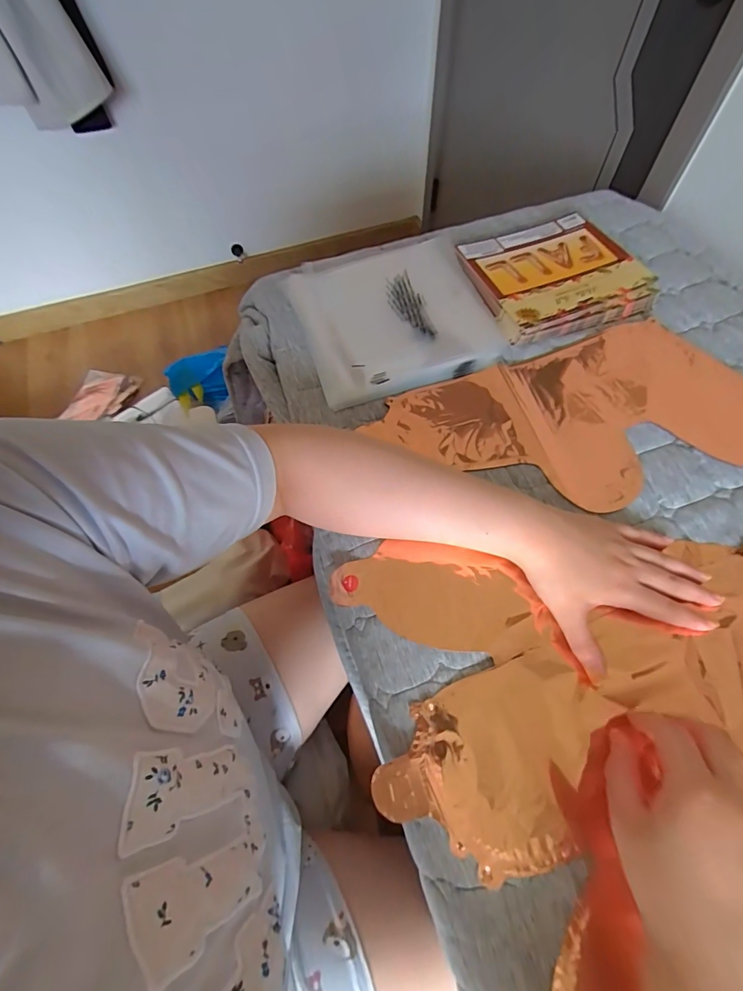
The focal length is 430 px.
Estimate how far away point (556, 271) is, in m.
0.542
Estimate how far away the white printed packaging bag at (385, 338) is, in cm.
52.6
